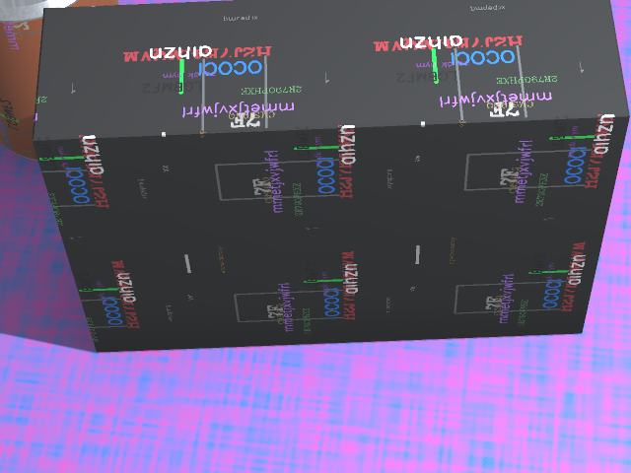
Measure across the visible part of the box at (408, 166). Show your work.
Real span ~ 21.4 cm
Endpoints: (44, 181), (620, 158)
Span in the image = sqrt((620 - 44)**2 + (181 - 158)**2) = 576 px
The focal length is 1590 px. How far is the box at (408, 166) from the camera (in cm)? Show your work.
Depth = focal length * real span / span in the image = 1590 * 21.4 / 576 = 59.1 cm
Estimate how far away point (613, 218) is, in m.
0.732
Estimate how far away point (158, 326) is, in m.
0.683
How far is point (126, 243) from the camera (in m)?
0.628
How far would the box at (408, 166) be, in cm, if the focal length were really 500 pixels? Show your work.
Depth = focal length * real span / span in the image = 500 * 21.4 / 576 = 18.6 cm
